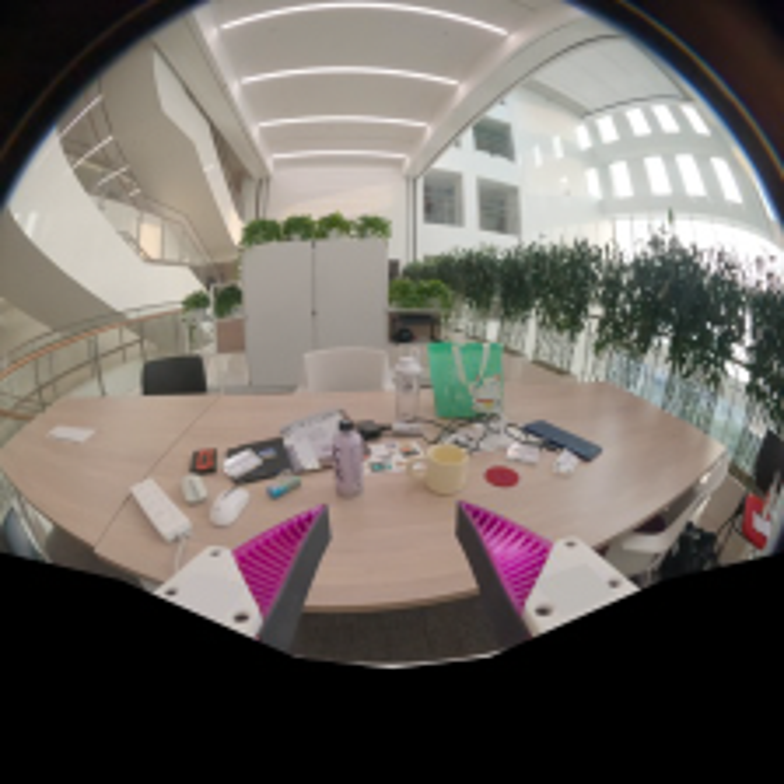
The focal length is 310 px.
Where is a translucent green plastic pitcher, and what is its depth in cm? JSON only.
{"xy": [467, 376], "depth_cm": 102.1}
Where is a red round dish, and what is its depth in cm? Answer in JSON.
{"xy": [502, 474], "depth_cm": 72.3}
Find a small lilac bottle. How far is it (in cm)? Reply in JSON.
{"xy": [348, 460], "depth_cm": 60.5}
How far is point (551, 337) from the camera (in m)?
3.18
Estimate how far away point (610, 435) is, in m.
0.90
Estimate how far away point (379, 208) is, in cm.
718.6
